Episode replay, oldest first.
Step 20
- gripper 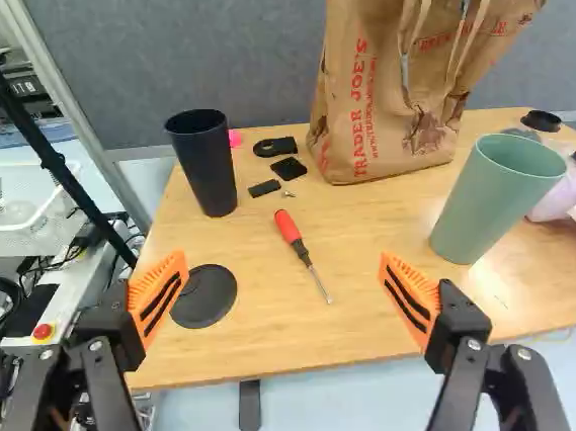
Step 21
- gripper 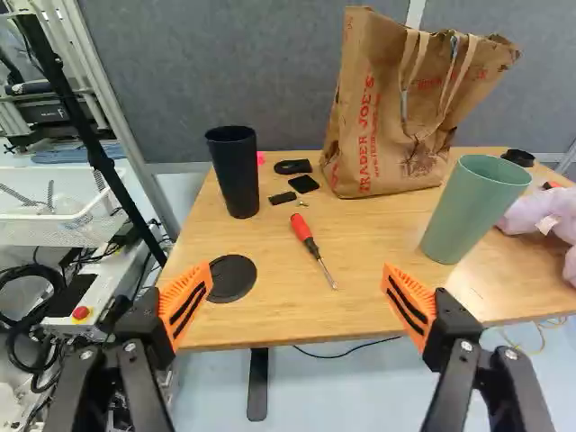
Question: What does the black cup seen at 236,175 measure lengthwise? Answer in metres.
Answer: Best guess, 0.184 m.

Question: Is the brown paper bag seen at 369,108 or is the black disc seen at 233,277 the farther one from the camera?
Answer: The brown paper bag is farther.

